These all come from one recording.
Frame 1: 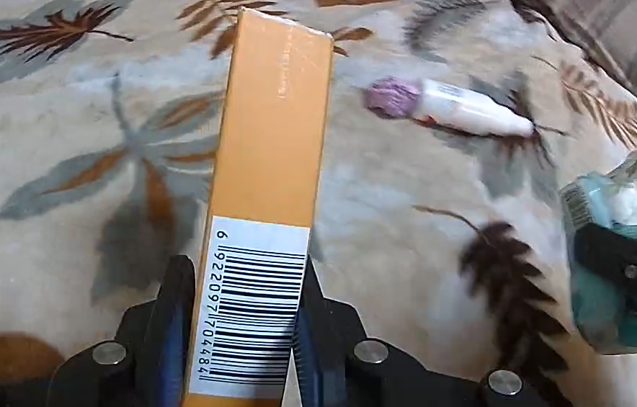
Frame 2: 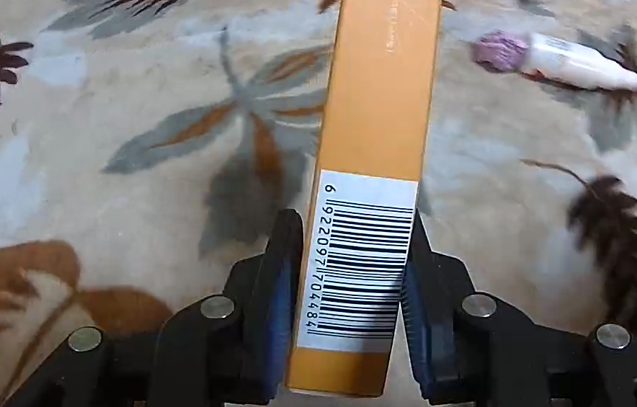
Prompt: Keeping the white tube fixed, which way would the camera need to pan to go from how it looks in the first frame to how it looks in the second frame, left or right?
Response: left

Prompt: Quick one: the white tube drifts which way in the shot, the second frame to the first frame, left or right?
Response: left

